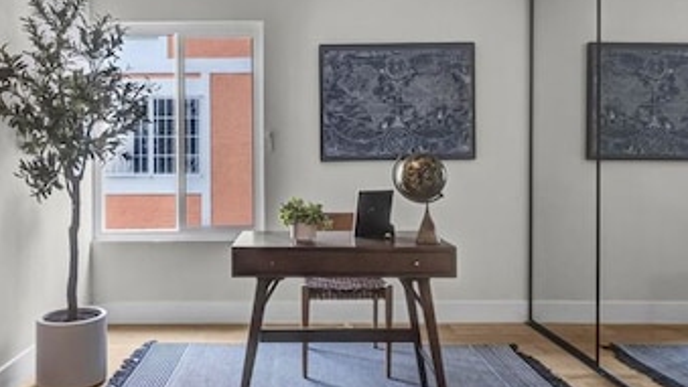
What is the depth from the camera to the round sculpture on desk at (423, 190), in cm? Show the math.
Opposite edges: (420, 153), (420, 242)
Actual size across the view ≈ 39.4 cm
Apparent size = 242 − 153 = 89 px
Focal length ≈ 610 px
Distance from the camera = focal length × actual size ÷ apparent size = 610 × 39.4 ÷ 89 = 270.0 cm
